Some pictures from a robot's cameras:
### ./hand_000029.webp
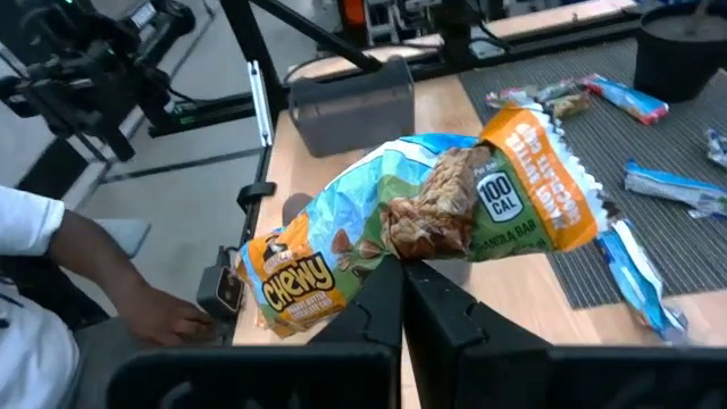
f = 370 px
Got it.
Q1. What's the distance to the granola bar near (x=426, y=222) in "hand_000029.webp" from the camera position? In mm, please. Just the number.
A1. 101

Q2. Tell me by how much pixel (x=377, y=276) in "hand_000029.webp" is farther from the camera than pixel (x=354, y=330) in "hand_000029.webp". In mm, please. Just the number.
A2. 26

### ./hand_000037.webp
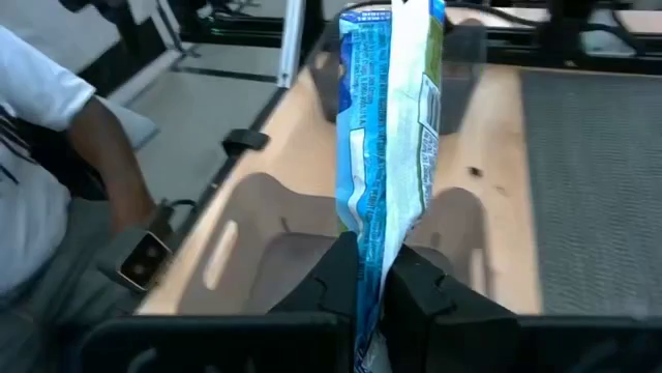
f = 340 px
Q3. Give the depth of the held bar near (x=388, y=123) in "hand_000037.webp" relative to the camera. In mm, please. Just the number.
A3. 81

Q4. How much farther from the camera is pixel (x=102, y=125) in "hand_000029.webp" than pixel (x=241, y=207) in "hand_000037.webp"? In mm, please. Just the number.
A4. 354

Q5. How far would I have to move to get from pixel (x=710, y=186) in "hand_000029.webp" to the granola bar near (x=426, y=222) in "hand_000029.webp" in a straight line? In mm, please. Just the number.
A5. 468

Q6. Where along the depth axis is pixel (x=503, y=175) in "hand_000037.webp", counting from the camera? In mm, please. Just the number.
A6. 377

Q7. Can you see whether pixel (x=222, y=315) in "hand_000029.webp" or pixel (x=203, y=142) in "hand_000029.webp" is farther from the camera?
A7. pixel (x=203, y=142) in "hand_000029.webp"

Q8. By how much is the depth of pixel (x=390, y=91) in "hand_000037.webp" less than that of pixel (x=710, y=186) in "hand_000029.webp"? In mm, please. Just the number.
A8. 319

